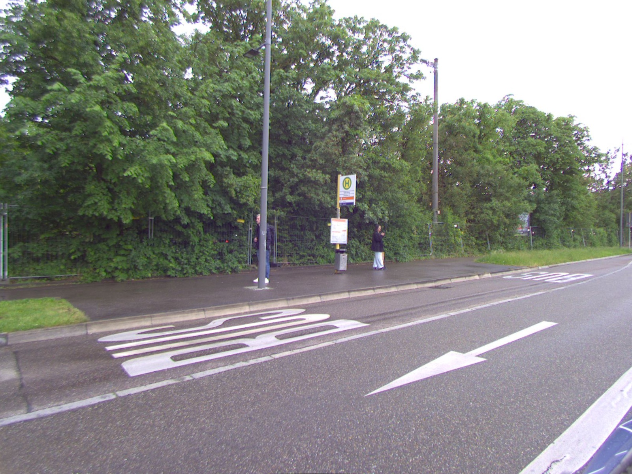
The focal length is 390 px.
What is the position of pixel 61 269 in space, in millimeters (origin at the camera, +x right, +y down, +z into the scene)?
(-6936, 849, 10723)

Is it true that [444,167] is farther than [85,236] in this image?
Yes

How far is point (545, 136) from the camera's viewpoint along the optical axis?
35.4 m

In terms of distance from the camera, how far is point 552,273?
16083mm

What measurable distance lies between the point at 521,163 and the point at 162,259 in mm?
32310

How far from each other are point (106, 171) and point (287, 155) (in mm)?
7513

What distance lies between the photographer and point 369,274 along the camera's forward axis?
13339 mm

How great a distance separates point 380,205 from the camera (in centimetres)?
1889

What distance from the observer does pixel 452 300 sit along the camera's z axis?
30.4 ft

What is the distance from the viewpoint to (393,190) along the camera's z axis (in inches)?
742

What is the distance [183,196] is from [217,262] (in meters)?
3.17

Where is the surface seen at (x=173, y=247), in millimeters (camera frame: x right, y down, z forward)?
(-4517, 323, 12428)

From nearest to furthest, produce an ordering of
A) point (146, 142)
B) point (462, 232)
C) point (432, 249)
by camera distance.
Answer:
point (146, 142) < point (432, 249) < point (462, 232)

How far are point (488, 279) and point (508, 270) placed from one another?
2795 millimetres

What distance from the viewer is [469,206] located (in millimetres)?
27941

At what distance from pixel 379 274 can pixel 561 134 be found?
98.4 ft

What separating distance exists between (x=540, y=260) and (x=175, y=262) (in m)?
17.1

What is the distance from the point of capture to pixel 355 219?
17855 millimetres

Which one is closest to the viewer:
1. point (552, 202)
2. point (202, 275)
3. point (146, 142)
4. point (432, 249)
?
point (146, 142)

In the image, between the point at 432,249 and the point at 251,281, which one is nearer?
the point at 251,281

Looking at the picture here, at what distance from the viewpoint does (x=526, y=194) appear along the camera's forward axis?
3196cm

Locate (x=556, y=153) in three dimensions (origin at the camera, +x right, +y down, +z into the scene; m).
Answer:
(20.70, -6.88, 33.61)

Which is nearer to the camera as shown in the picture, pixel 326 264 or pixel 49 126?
pixel 49 126
